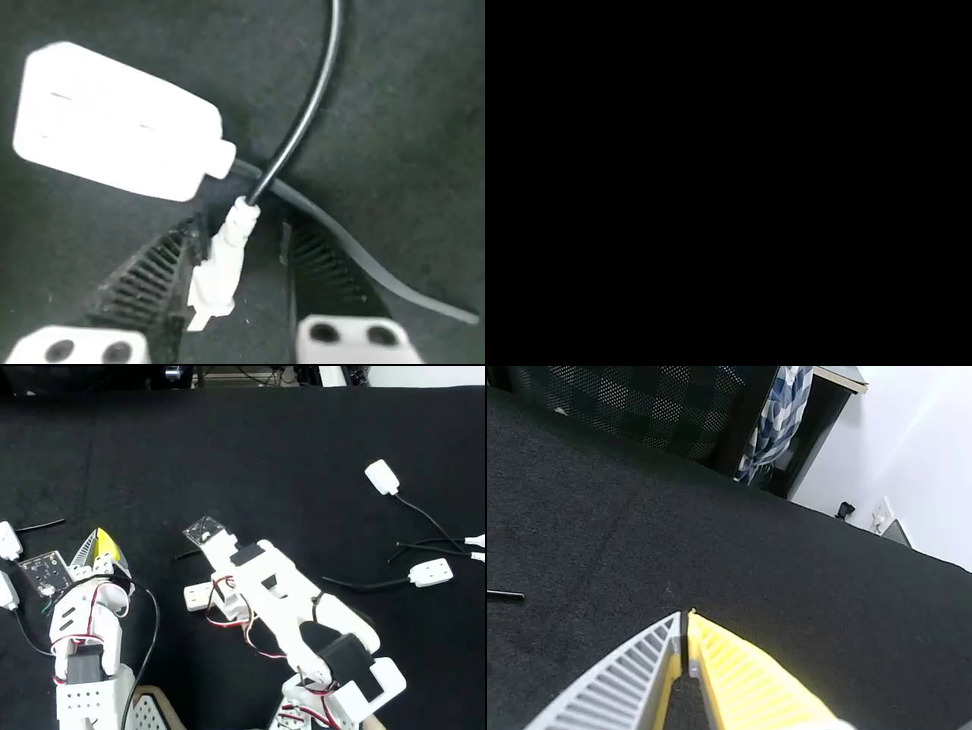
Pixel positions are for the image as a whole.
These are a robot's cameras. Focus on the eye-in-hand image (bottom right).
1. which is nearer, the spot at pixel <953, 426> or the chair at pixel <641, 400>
Going with the chair at pixel <641, 400>.
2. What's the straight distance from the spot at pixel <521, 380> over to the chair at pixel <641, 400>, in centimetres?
approx 19.4 centimetres
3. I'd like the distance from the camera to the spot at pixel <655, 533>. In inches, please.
I'd estimate 12.8 inches.
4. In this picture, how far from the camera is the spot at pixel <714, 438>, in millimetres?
598 millimetres.
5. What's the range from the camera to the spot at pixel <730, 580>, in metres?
0.319 metres.
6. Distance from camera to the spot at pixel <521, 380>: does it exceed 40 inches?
No
